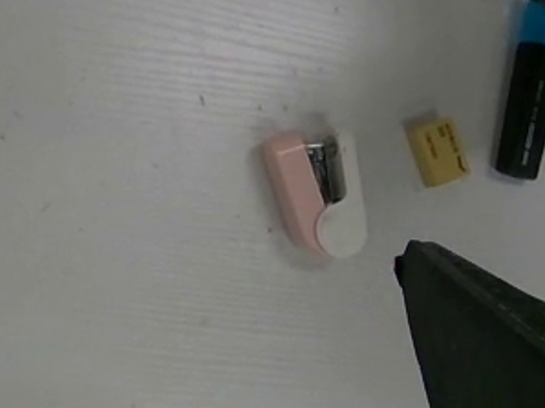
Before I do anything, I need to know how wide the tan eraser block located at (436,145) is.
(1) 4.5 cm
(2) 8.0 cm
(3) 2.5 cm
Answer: 3
